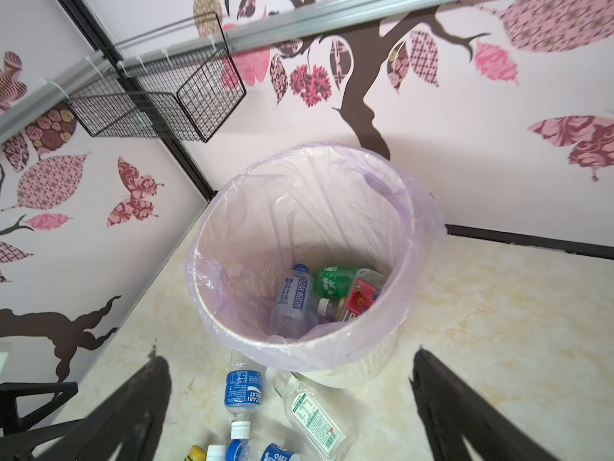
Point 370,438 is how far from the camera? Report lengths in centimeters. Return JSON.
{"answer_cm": 41.1}
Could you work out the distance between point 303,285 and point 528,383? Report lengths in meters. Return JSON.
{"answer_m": 0.353}
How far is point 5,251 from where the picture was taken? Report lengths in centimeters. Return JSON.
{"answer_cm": 48.4}
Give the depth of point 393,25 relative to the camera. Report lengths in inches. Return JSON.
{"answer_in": 14.5}
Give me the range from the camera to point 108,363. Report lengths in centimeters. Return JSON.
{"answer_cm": 60.1}
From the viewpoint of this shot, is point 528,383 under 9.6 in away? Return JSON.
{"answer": false}
